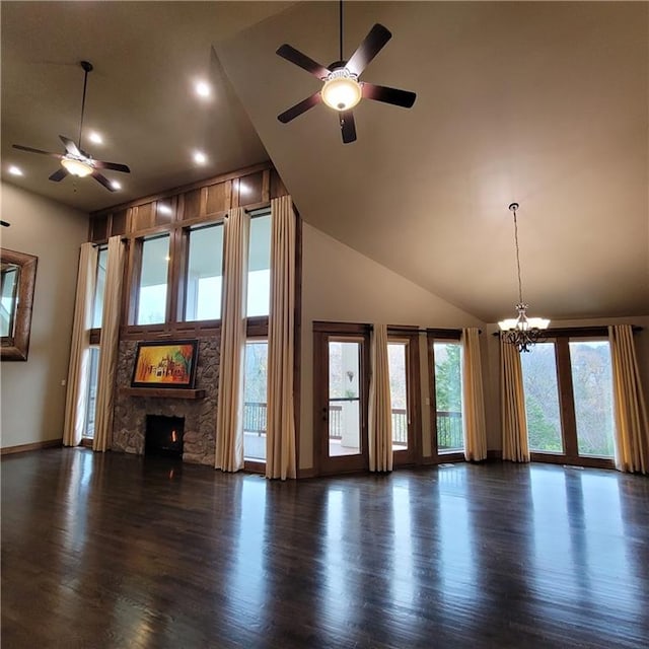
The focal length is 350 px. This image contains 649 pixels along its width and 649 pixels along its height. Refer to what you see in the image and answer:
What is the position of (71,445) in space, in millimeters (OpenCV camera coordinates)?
(-5333, 2554, 7473)

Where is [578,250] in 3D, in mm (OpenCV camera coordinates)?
(3373, -976, 4707)

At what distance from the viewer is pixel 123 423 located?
714cm

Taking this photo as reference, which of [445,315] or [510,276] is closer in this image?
[510,276]

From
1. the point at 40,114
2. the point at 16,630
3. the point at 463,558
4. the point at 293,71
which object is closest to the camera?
the point at 16,630

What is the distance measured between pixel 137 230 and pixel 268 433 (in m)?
5.30

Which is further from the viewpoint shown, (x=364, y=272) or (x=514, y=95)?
(x=364, y=272)

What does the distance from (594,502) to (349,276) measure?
453 centimetres

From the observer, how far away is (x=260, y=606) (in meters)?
2.42

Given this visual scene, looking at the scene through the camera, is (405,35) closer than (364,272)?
Yes

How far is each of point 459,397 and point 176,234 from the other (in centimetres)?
635

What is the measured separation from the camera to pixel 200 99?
4.75 m

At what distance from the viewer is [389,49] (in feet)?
11.0

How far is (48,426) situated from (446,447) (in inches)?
319

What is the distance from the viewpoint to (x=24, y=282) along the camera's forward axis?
724 cm

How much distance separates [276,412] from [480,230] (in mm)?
3935

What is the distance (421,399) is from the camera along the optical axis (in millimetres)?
6293

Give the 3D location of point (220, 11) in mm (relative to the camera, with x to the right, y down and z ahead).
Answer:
(-1040, -3132, 3549)

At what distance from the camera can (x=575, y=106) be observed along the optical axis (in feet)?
10.7

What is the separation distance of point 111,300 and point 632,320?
9885 mm

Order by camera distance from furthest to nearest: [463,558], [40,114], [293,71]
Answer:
1. [40,114]
2. [293,71]
3. [463,558]

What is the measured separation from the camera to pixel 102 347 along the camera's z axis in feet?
24.1

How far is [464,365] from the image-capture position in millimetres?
6559
